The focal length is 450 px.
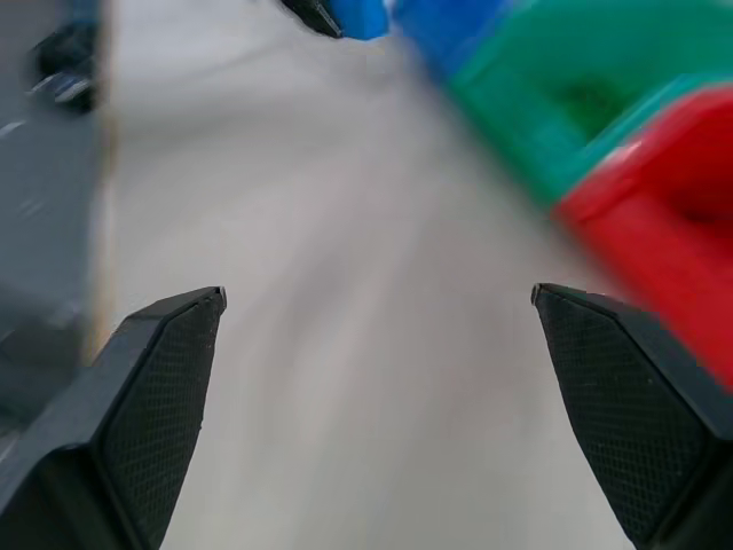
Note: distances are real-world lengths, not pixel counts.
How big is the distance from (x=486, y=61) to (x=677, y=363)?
9.22 inches

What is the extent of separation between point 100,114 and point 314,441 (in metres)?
0.274

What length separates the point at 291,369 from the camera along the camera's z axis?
189mm

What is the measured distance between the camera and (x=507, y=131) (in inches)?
9.41

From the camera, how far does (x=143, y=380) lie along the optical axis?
6.4cm

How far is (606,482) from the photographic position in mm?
74

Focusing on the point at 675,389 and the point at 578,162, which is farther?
the point at 578,162

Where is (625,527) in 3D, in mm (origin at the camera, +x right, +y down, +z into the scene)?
(41, 39, 69)

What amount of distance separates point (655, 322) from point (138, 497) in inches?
3.30

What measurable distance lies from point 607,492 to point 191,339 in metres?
0.076

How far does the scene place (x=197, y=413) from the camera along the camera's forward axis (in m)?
0.085

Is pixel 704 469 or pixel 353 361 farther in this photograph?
pixel 353 361

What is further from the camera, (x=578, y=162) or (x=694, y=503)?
(x=578, y=162)

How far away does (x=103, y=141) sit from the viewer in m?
0.284

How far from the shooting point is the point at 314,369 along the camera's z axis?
0.189 metres

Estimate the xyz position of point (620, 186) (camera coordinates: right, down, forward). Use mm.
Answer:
(114, -39, 196)

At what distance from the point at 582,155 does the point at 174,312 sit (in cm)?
19.6

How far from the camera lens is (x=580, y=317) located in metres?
0.084

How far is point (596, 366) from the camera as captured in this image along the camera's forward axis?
3.07 inches

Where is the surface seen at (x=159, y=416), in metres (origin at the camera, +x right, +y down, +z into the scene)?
(-0.031, 0.022, 0.068)
